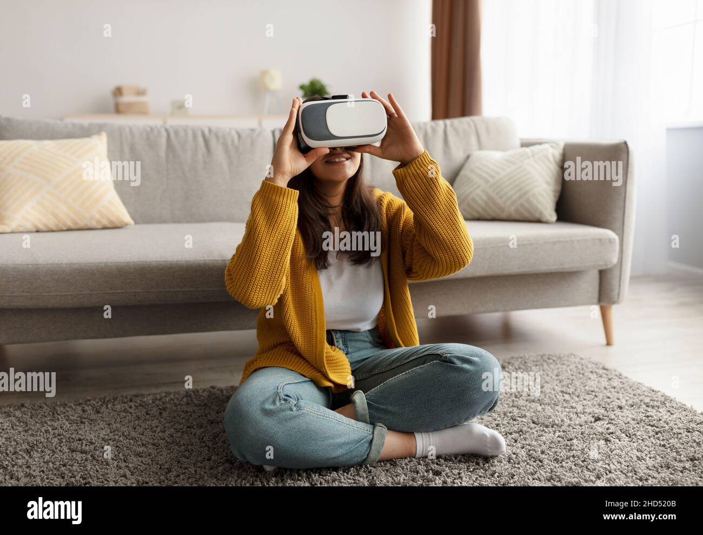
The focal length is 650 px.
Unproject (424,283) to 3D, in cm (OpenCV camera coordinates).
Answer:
(22, 5, 196)

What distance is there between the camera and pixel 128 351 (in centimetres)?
216

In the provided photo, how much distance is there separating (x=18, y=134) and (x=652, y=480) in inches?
83.9

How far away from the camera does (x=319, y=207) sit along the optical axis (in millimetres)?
1367

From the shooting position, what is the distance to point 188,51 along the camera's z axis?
421 cm

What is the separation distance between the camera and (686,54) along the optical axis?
3164 mm

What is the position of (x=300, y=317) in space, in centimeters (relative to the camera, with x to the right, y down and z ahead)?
(-10, 10, 134)

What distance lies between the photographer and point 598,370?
1.88m

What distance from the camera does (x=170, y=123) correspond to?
386 centimetres

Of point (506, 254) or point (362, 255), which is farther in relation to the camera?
point (506, 254)

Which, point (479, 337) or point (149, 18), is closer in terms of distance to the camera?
point (479, 337)

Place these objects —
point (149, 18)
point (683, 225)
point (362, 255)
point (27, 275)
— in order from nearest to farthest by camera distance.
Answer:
point (362, 255)
point (27, 275)
point (683, 225)
point (149, 18)

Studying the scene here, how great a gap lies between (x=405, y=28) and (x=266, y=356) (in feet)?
12.1

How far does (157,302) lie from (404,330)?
2.31ft

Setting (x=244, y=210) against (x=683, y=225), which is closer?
(x=244, y=210)

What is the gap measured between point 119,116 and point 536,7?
2.48 meters

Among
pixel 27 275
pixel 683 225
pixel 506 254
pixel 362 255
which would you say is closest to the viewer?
pixel 362 255

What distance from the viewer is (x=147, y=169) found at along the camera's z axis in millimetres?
2256

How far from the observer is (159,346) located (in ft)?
7.28

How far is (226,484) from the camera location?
125 cm

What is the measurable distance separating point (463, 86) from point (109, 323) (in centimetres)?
303

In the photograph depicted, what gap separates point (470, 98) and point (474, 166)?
72.7 inches
